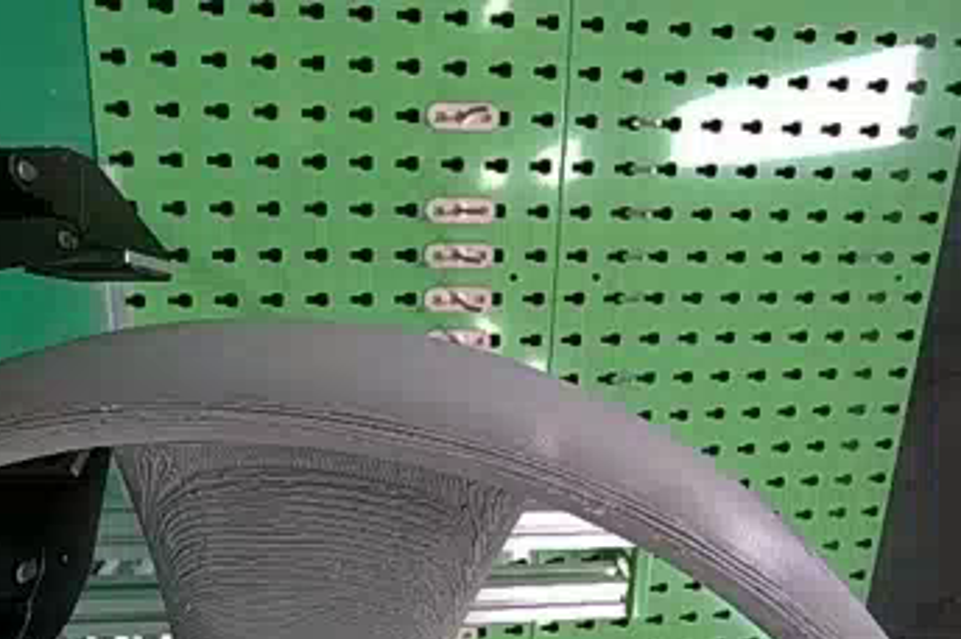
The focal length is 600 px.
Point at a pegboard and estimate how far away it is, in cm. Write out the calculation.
Pixel: (710, 166)
Endpoints: (127, 298), (928, 298)
Span in pixels = 928 - 127 = 801 px
Physical span ≈ 97.5 cm
Depth = focal length · physical span / span in pixels = 600 · 97.5 / 801 = 73.0 cm
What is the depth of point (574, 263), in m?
0.699
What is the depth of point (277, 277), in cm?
66.5
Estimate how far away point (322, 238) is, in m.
0.662
